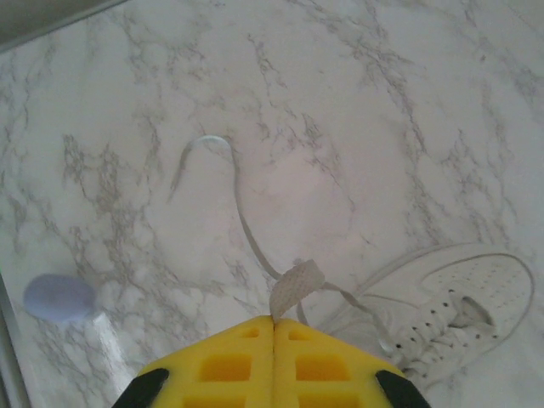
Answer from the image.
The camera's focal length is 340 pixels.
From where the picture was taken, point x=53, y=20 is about 47.7 cm away.
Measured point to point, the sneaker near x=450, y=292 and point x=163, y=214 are 28.5 cm apart.
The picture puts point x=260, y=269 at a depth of 34.2 cm.
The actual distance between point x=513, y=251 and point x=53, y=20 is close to 66.0 cm.
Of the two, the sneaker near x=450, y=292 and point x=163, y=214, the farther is point x=163, y=214.
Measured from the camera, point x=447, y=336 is 24.4 cm away.
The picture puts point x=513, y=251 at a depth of 34.5 cm.
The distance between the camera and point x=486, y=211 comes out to 36.0 cm.
